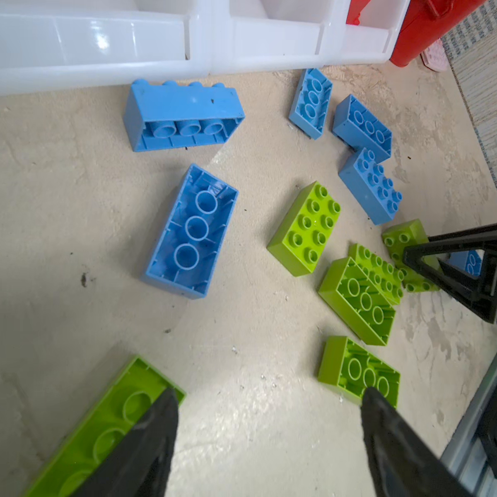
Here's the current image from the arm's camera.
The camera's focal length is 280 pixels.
If paper is unrolled rightward across the image from beyond both, which of the blue lego at <175, 116> or the green brick at <297, 244> vanishes under it second?
Answer: the green brick
Of the green lego at <352, 370> or the blue lego at <175, 116>, which one would someone be wrong to call the one on the left in this photo?
Answer: the green lego
Trimming the image upward from its lower edge, which of the green lego at <352, 370> or the green brick at <297, 244> is the last to be trimmed off?
Answer: the green brick
Starting a slow upward pan at the bottom of the picture, which would a viewer see before the other: the green brick at <297, 244> or the blue lego at <175, 116>?
Answer: the green brick
Tapping the green lego at <352, 370> on its left edge sends it which way, toward the centre or away from the centre of the image?
Answer: away from the centre
